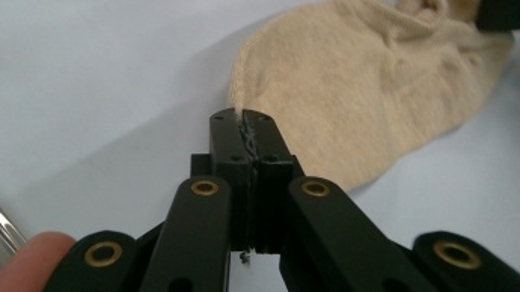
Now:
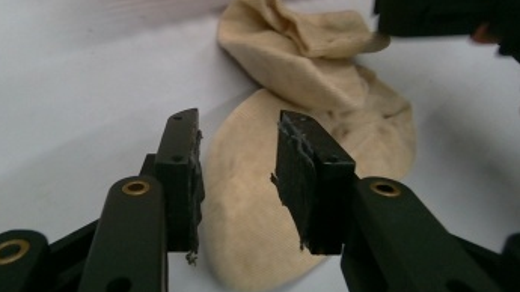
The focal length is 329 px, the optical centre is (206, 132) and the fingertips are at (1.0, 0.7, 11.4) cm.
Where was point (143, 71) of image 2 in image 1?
[178, 13]
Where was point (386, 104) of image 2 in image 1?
[467, 35]
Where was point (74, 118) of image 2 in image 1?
[108, 71]
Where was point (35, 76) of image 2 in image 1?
[61, 26]
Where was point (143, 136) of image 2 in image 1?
[185, 88]
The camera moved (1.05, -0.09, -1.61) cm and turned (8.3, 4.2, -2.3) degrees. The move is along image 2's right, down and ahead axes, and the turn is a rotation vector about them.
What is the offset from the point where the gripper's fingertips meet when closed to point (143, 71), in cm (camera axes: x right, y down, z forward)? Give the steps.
Match in image 1: (178, 13)
Lens distortion: small
Corrected for the turn = (178, 13) rotated by (-8.3, -4.2, 2.3) degrees = (159, 62)
Parallax in x = 159 - 143 = 16 px
Pixels from centre = 159 - 206 = -47 px
Depth = (focal length * move right - pixels from centre * move ahead) / parallax = (329 * 1.05 - (-47) * (-1.61)) / 16 = (345.45 - 75.67) / 16 = 269.78 / 16 = 16.9 cm
Right of the camera = (x - centre x) * depth / focal length = (143 - 206) * 16.9 / 329 = -3.2 cm
Down from the camera = (y - centre y) * depth / focal length = (71 - 132) * 16.9 / 329 = -3.1 cm
Offset = (right, down, depth) - fingertips = (-3.2, -3.1, 16.9) - (1.0, 0.7, 11.4) = (-4.2, -3.8, 5.5) cm
Would the fingertips close on that exact spot? no
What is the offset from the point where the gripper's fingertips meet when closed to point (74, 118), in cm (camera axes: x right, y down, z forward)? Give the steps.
Match in image 1: (108, 71)
Lens distortion: small
Corrected for the turn = (108, 71) rotated by (-8.3, -4.2, 2.3) degrees = (85, 114)
Parallax in x = 85 - 74 = 11 px
Pixels from centre = 85 - 206 = -121 px
Depth = (focal length * move right - pixels from centre * move ahead) / parallax = (329 * 1.05 - (-121) * (-1.61)) / 11 = (345.45 - 194.81) / 11 = 150.64 / 11 = 13.7 cm
Right of the camera = (x - centre x) * depth / focal length = (74 - 206) * 13.7 / 329 = -5.5 cm
Down from the camera = (y - centre y) * depth / focal length = (118 - 132) * 13.7 / 329 = -0.6 cm
Offset = (right, down, depth) - fingertips = (-5.5, -0.6, 13.7) - (1.0, 0.7, 11.4) = (-6.5, -1.3, 2.3) cm
Would the fingertips close on that exact spot? no
